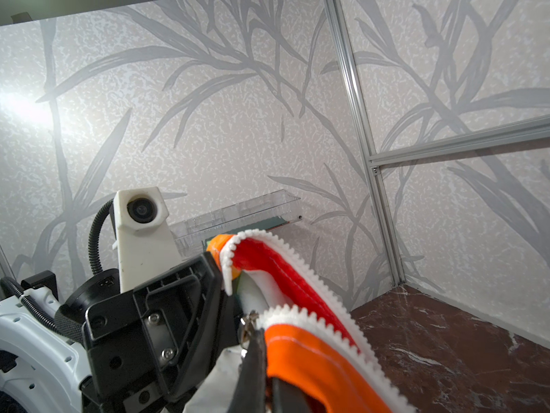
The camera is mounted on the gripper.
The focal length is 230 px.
Of point (278, 147) and point (204, 325), the more distant from the viewpoint is point (278, 147).
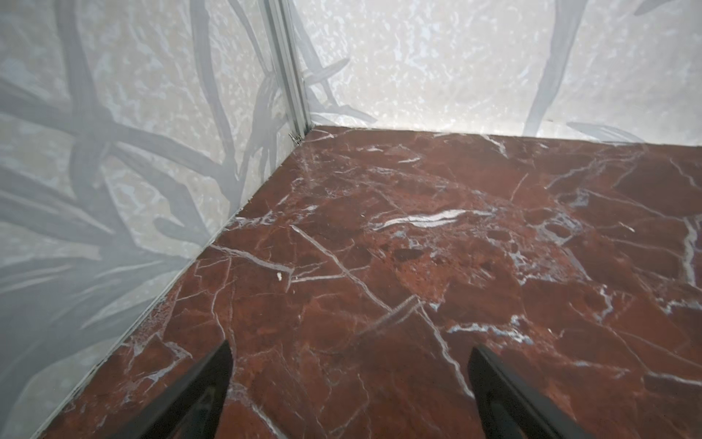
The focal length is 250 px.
Of point (357, 135) and point (145, 222), the more distant from the viewpoint is point (357, 135).
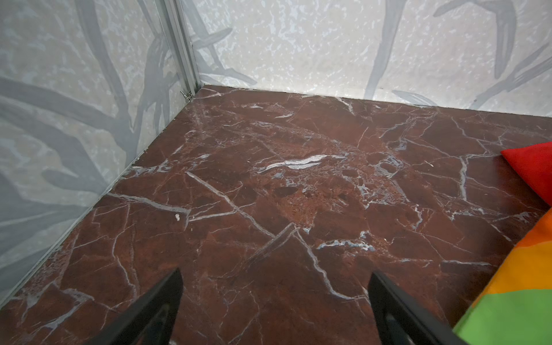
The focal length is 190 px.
Of point (138, 320) and point (294, 112), the more distant from the viewpoint is point (294, 112).
